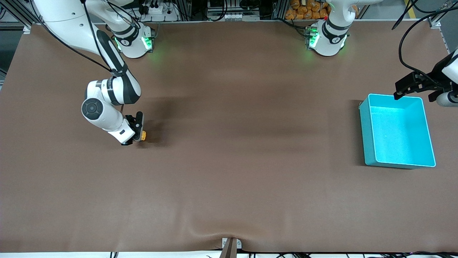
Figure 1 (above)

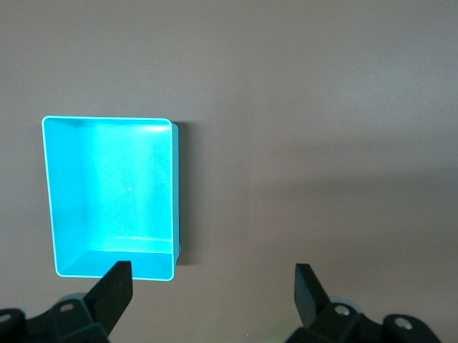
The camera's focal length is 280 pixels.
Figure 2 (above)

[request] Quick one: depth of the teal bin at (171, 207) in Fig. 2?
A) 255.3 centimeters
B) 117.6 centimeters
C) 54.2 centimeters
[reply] C
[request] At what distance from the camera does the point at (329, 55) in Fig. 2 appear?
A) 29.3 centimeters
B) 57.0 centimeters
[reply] B
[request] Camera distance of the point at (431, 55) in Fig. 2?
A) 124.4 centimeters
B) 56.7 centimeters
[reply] B
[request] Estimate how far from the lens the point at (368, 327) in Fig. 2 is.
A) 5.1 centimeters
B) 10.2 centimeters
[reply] B
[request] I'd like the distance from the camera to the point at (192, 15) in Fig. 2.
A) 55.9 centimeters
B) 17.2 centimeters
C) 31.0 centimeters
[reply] A
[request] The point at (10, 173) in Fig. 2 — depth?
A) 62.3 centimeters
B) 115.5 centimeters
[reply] A
